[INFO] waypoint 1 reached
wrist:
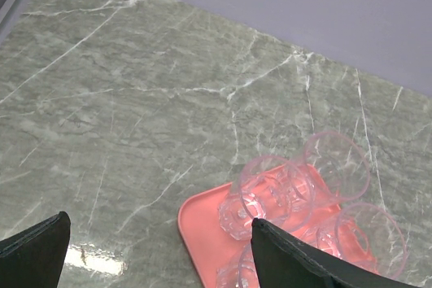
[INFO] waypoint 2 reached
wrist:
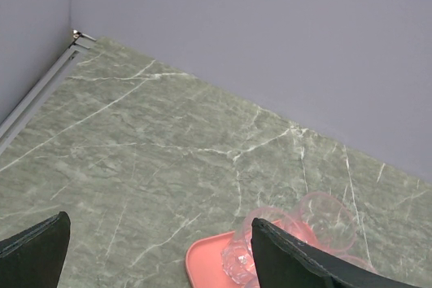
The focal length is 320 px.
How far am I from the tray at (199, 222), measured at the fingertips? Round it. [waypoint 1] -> 0.25 m
